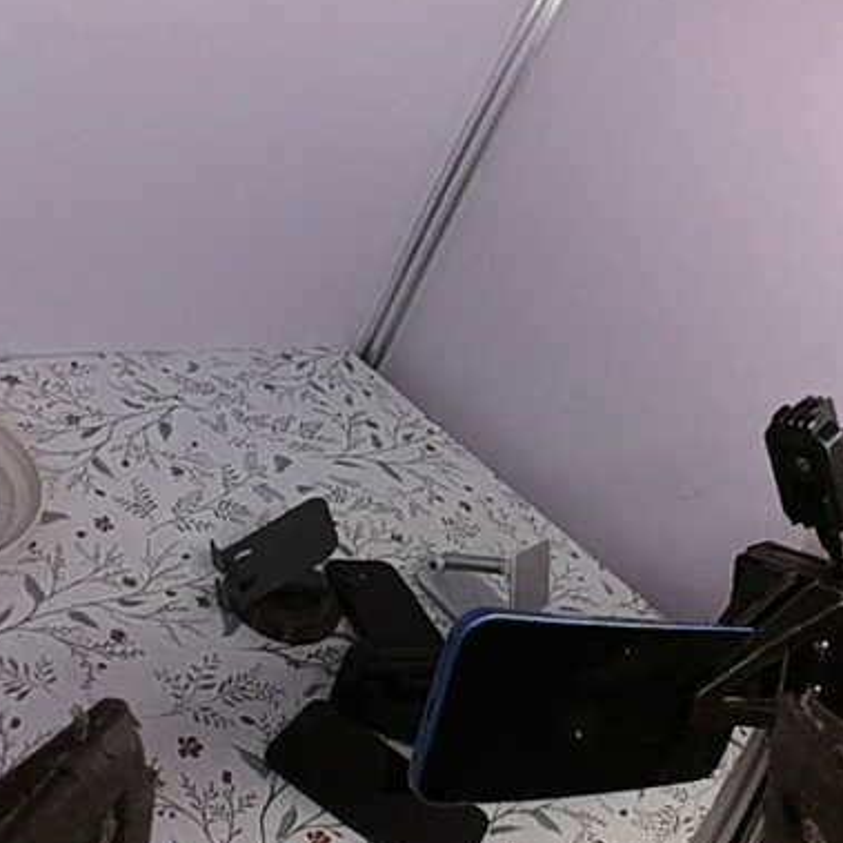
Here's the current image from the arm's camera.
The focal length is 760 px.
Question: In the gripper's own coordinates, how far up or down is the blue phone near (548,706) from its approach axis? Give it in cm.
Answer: Down by 11.5 centimetres

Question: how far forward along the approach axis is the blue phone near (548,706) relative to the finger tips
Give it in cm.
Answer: 10.0 centimetres

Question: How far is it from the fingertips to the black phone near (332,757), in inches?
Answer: 15.9 inches

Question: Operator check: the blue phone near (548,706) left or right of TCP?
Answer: Right

